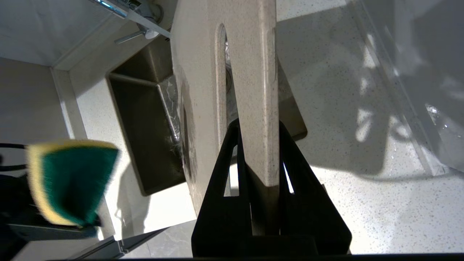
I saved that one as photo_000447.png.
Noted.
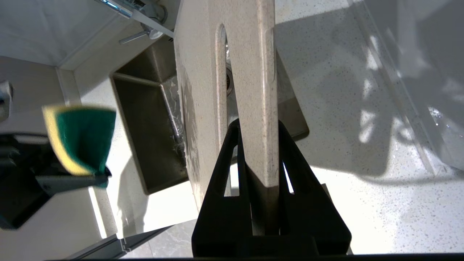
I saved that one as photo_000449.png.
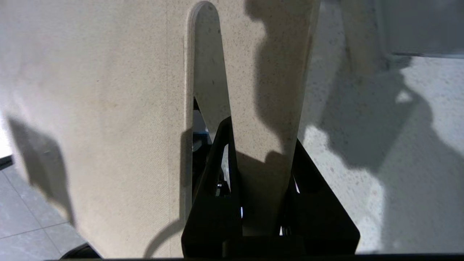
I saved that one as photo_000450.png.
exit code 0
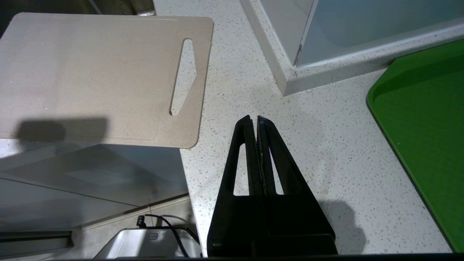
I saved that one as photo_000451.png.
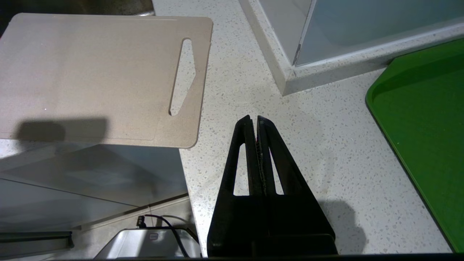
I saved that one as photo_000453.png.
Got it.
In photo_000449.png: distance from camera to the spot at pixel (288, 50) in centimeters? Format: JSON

{"answer_cm": 50.1}

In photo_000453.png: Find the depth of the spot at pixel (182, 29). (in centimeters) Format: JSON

{"answer_cm": 41.8}

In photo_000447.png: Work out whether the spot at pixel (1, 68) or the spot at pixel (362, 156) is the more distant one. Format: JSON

{"answer": "spot at pixel (1, 68)"}

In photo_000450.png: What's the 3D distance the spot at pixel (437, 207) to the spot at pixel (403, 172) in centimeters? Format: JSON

{"answer_cm": 7.6}

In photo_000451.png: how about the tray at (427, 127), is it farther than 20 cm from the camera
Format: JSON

{"answer": true}

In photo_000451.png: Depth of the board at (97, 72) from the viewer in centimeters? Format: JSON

{"answer_cm": 38.6}

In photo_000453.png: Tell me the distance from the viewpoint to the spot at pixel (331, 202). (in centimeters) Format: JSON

{"answer_cm": 30.4}

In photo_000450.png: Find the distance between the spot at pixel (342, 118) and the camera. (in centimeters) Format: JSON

{"answer_cm": 26.9}

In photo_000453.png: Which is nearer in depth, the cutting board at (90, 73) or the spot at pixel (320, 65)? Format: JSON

{"answer": "spot at pixel (320, 65)"}

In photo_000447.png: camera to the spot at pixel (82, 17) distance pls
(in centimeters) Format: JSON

{"answer_cm": 64.7}

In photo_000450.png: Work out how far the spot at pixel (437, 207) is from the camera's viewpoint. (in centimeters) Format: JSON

{"answer_cm": 29.8}

